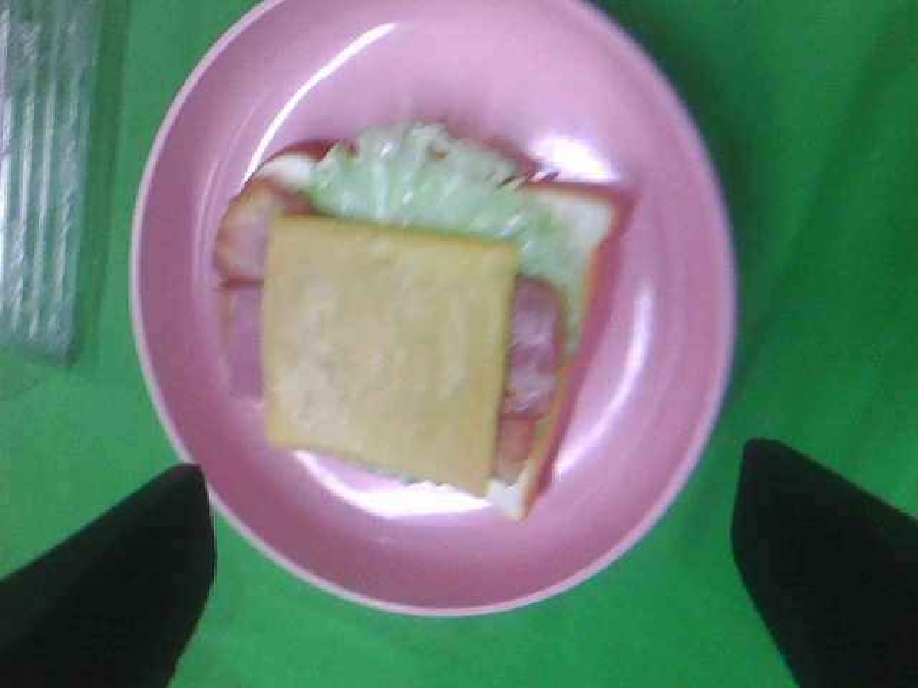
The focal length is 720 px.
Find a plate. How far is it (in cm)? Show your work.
Location: (542, 78)
Endpoints: (132, 307), (733, 307)
Size in pixels = 733 - 132 = 601 px
True size ≈ 20.5 cm
Depth = focal length * true size / size in pixels = 720 * 20.5 / 601 = 24.6 cm
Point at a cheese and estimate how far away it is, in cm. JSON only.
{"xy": [387, 323], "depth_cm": 23.1}
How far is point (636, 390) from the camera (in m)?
0.237
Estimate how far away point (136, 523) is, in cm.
9.6
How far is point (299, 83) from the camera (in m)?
0.250
